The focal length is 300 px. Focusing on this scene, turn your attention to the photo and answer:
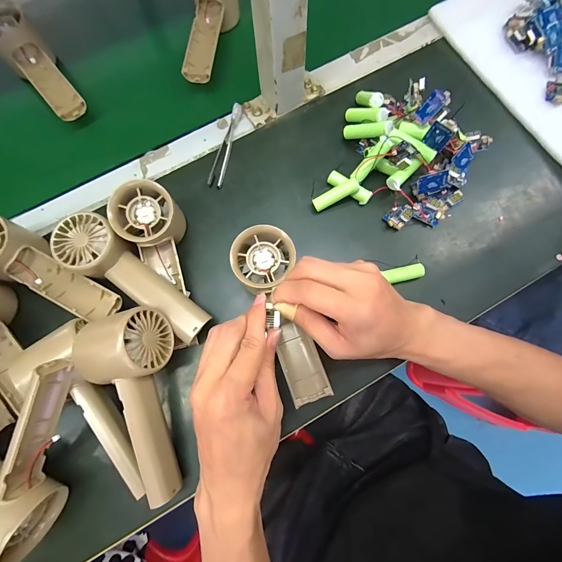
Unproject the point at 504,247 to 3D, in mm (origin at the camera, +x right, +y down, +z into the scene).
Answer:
(232, -35, 311)

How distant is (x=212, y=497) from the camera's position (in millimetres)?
210

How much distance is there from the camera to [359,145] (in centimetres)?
34.2

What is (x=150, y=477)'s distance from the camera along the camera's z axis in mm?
240

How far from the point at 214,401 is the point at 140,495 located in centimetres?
12.5

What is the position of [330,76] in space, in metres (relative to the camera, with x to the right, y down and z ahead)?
(0.061, -0.252, 0.370)

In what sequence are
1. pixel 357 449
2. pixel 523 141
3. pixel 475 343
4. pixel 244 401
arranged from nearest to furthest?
pixel 244 401 → pixel 475 343 → pixel 523 141 → pixel 357 449

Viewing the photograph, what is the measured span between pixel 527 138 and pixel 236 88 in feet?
1.18

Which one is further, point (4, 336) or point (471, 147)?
point (471, 147)

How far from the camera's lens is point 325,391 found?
0.26 meters

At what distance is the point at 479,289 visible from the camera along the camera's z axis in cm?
31.7

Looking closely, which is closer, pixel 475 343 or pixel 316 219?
pixel 475 343

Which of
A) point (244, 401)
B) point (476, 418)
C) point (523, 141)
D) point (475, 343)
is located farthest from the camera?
point (476, 418)

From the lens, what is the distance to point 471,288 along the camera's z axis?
31.8 cm

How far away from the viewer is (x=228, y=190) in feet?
1.10

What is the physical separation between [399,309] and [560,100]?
337 millimetres

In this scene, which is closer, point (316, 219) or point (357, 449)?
point (316, 219)

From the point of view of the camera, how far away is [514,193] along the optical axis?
0.33 metres

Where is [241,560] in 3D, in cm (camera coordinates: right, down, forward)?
(-2.8, 19.6, 21.0)

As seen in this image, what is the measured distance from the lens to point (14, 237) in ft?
0.90

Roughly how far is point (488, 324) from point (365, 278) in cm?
40.5

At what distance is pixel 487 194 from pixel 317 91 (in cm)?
22.7

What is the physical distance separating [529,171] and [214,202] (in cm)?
35.3
